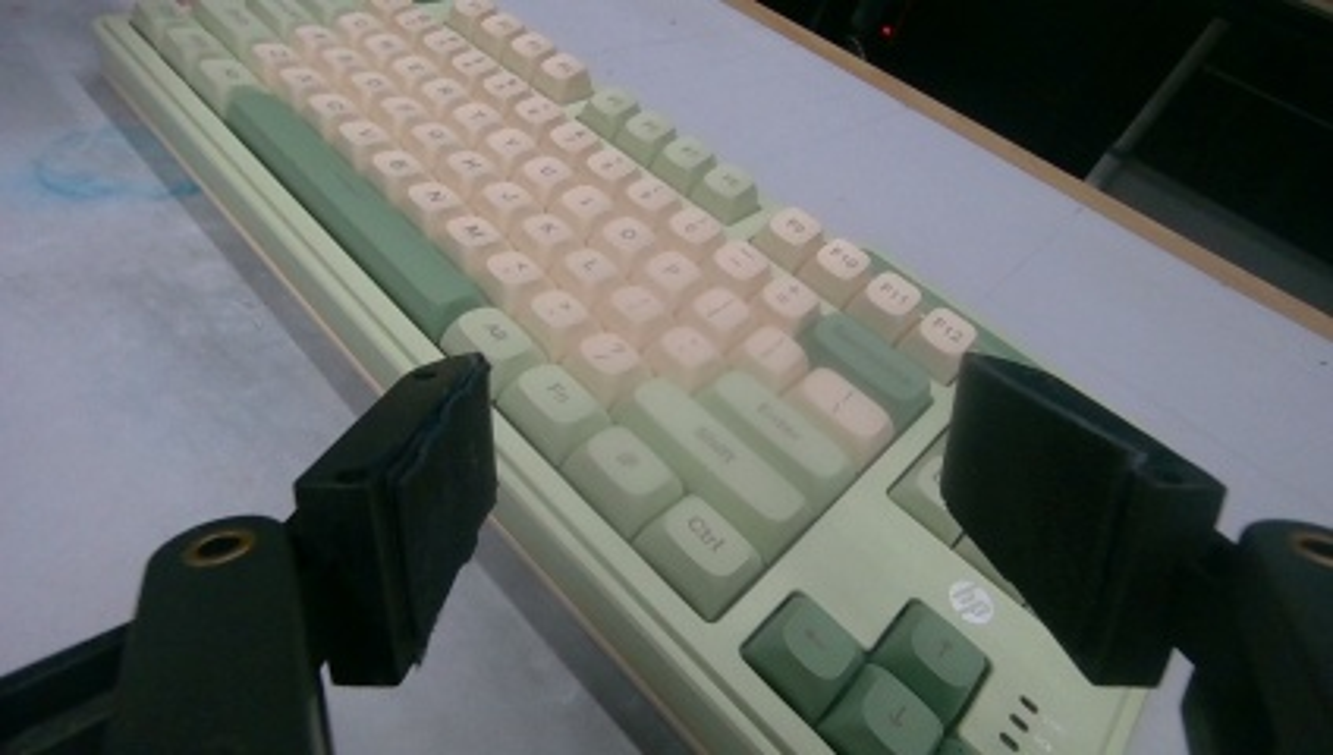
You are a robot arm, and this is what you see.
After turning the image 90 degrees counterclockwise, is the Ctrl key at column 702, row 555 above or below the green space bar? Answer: above
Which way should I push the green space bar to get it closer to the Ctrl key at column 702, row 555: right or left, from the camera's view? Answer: right
